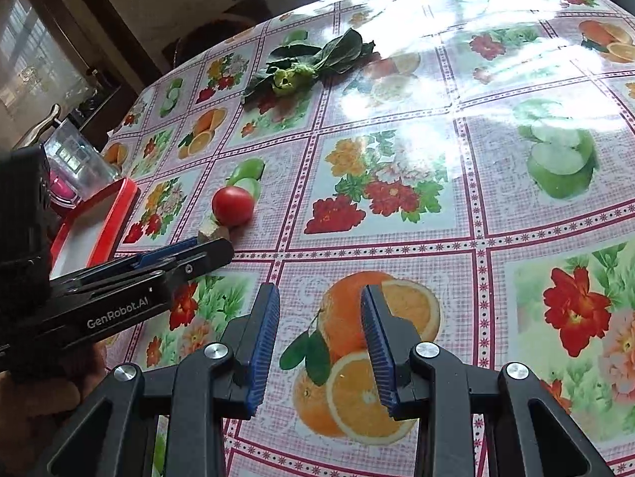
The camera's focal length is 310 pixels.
Side to side, the width of the red tomato near (x=233, y=204) is about 1.3 inches.
The z-distance from the camera to the red tomato near (x=233, y=204) is 8.8 inches.
